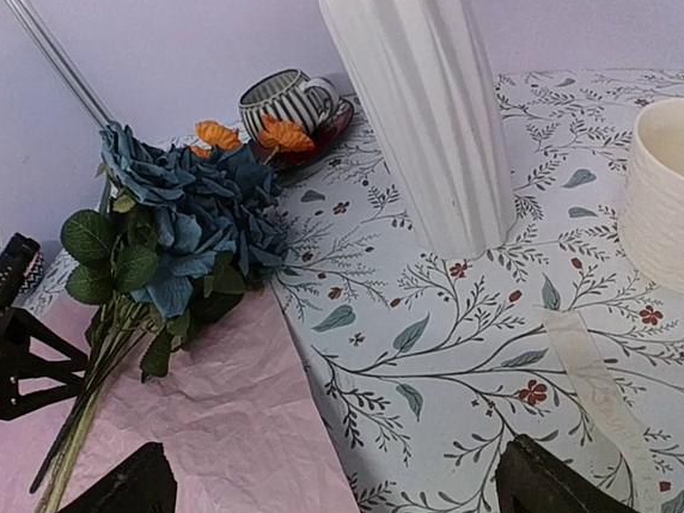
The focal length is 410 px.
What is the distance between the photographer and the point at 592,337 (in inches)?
8.21

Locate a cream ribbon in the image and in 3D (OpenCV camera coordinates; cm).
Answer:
(598, 392), at (14.3, 7.5, 18.7)

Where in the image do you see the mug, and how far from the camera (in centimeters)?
[676,188], 15.9 centimeters

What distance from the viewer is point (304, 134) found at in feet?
1.398

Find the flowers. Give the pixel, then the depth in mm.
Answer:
(185, 226), 273 mm

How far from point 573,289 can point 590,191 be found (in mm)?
95

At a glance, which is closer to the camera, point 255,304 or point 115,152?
point 115,152

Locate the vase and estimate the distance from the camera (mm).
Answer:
(419, 105), 198 mm

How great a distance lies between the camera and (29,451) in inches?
12.80

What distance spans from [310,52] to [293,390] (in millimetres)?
445

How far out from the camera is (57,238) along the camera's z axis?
70.9 centimetres

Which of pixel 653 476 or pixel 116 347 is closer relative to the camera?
pixel 653 476

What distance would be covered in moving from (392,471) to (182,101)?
693 mm

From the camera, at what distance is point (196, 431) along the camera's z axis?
268mm

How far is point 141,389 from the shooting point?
323mm

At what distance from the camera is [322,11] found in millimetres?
185

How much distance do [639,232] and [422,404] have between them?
17.1cm

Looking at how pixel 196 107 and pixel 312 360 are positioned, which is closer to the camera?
pixel 312 360

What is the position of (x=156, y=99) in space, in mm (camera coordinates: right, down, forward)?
(-355, -301, 687)

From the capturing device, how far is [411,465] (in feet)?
0.676

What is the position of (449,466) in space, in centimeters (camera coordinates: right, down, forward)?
(5.9, 11.5, 19.7)
